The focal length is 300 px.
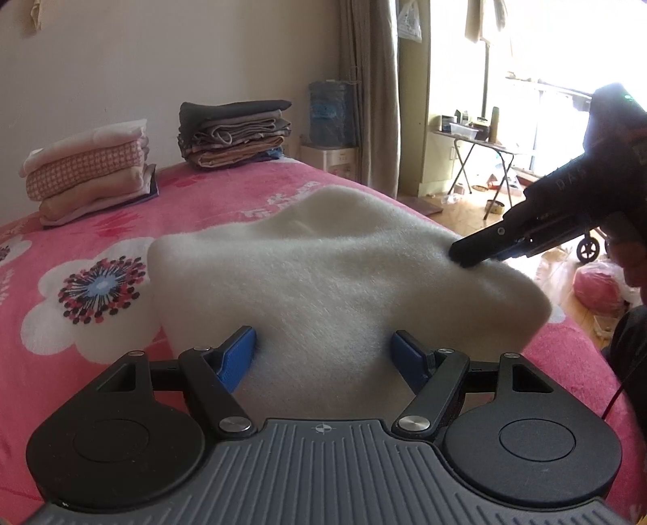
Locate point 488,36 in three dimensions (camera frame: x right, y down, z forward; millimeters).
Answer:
(1162, -1653, 1454)

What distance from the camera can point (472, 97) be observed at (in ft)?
5.72

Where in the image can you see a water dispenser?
(332, 117)

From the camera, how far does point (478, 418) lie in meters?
0.06

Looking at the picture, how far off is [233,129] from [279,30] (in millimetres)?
1189

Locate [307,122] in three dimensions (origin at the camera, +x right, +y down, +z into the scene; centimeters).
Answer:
(-10.8, -86.6, 166.8)

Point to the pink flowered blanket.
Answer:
(101, 291)

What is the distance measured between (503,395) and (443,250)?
0.412 ft

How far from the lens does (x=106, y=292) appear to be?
277 millimetres

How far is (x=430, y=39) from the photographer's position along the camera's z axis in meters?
1.34

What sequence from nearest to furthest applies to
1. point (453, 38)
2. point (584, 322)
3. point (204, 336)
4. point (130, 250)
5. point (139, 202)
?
point (204, 336) < point (130, 250) < point (139, 202) < point (584, 322) < point (453, 38)

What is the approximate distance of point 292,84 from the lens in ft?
4.92

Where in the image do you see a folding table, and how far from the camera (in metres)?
(481,141), 1.495 metres

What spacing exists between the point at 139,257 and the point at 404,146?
1.79 meters

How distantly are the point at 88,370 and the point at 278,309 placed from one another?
0.637ft

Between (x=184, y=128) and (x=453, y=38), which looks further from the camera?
(x=453, y=38)

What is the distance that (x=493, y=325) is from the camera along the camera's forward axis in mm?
147

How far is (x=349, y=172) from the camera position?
1.73 meters

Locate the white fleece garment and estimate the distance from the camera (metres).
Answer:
[336, 279], 0.166 metres

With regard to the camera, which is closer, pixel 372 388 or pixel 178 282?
pixel 372 388

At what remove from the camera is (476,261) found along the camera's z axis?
0.562 ft

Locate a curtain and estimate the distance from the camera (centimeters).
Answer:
[376, 89], 141.1 centimeters
